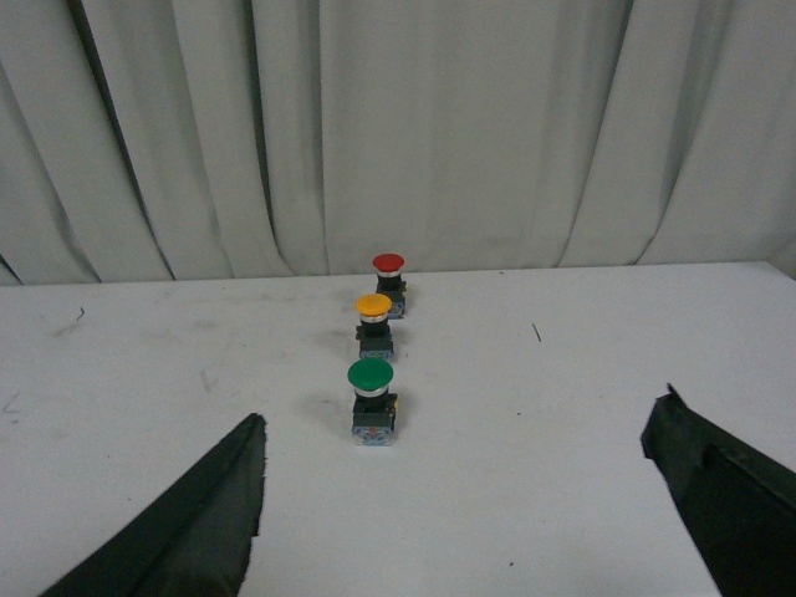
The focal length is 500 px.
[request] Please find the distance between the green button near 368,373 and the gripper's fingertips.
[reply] About 12.6 in.
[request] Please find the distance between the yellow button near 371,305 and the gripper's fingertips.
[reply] About 16.0 in.
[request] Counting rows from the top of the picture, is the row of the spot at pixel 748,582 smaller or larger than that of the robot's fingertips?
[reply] Larger.
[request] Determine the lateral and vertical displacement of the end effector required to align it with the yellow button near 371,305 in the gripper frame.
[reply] Left: 1.5 in; down: 7.2 in.
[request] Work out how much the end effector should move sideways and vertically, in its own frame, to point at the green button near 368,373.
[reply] Left: 1.3 in; down: 7.5 in.
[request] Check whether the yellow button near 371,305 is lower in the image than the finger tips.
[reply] No.
